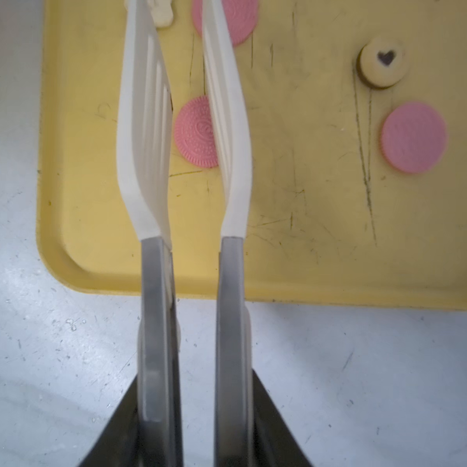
### How broad is the pink cookie located at x=415, y=132?
a) 4.4 cm b) 6.3 cm
a

### how far away is the yellow tray located at x=389, y=239 from the pink cookie located at x=415, y=132
a) 6.7 cm b) 3.8 cm
a

